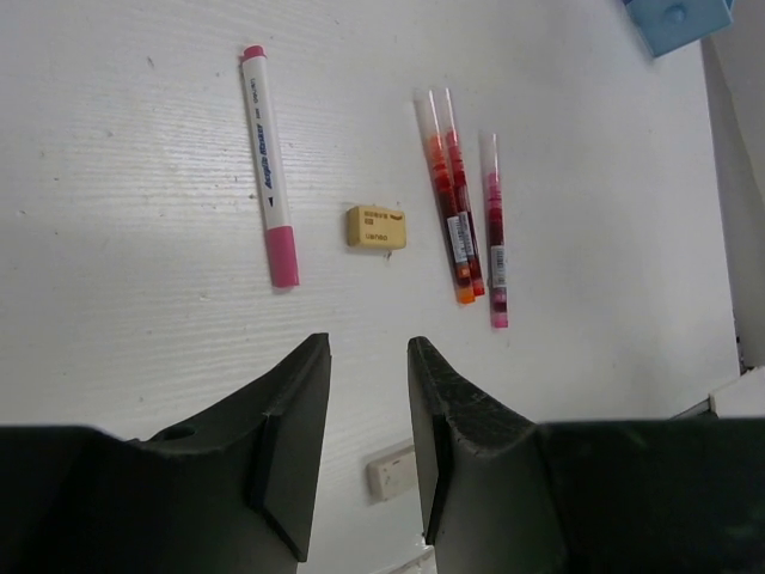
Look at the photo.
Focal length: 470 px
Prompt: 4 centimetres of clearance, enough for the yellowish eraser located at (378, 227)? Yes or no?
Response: Yes

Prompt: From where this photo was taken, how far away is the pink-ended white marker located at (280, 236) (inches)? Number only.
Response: 9.2

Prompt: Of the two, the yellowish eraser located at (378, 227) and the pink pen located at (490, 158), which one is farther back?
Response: pink pen

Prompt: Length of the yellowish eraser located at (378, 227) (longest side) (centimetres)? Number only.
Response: 3.4

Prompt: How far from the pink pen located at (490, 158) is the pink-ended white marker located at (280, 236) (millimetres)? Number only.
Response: 184

